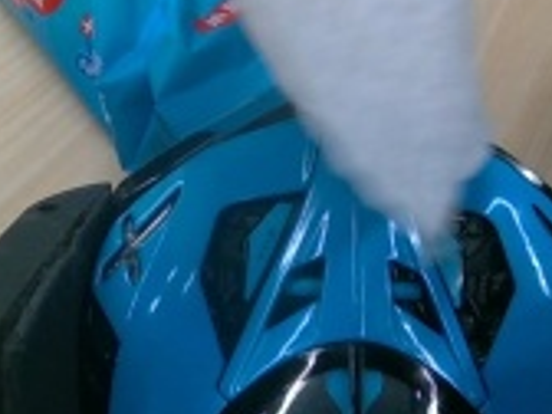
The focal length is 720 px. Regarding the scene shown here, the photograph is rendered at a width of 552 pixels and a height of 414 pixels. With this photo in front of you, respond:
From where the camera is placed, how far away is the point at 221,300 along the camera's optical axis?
0.08m

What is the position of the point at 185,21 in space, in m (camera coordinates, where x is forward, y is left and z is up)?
(0.202, 0.026, 0.053)

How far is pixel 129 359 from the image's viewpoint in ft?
0.25

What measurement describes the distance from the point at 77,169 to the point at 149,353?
16.7 centimetres

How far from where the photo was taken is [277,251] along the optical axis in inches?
3.11

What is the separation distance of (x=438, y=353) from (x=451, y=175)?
2.0cm

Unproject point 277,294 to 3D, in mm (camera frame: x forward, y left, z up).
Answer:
(77, 0, -9)

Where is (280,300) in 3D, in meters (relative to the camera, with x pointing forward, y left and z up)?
(0.077, -0.001, -0.010)

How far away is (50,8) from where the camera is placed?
0.24 meters

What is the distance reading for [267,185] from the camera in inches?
3.26

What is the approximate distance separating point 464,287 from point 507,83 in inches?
8.68

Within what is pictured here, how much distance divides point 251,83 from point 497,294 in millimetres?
140

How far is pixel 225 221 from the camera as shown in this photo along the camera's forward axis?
82mm

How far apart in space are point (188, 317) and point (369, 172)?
25mm

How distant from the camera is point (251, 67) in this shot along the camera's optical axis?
210 millimetres

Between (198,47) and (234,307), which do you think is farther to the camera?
(198,47)

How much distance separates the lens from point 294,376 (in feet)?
0.24

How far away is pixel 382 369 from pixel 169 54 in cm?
14.2

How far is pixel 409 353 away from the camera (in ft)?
0.24

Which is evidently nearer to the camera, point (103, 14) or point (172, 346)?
point (172, 346)

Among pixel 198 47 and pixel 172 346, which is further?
pixel 198 47
